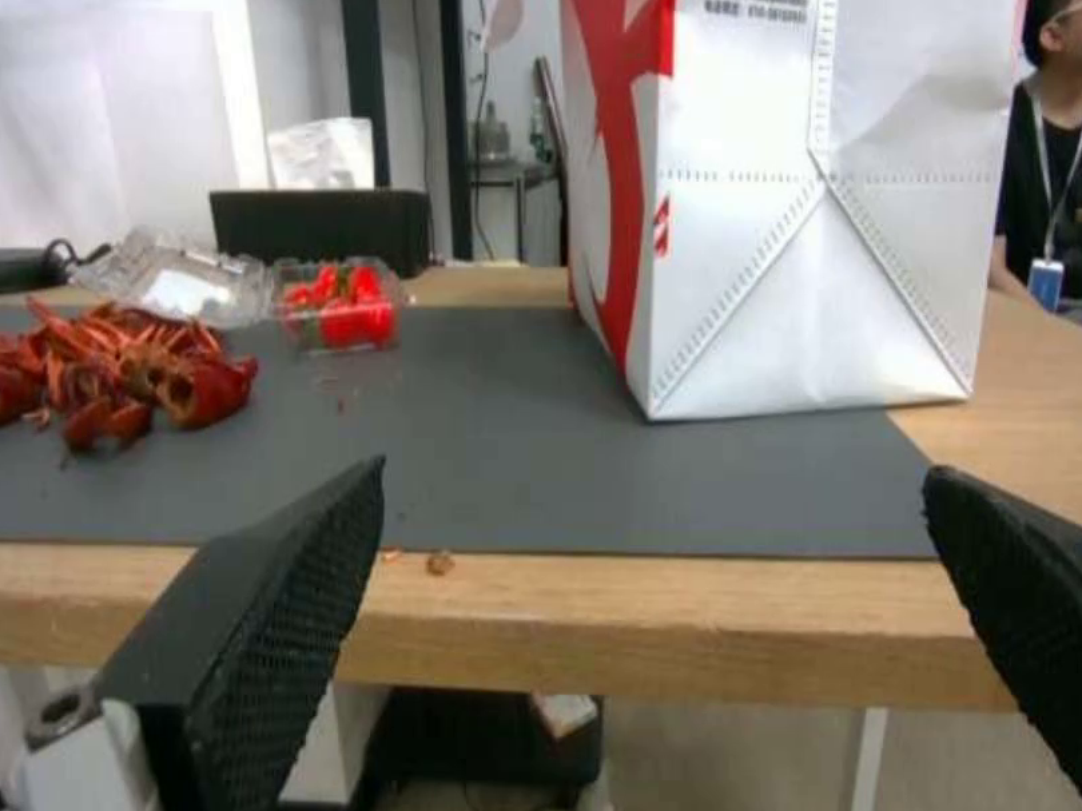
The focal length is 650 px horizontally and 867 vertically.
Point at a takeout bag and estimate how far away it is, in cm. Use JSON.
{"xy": [788, 130], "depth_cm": 32.8}
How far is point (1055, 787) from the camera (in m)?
1.227
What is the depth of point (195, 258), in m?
0.554
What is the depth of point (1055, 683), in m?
0.085
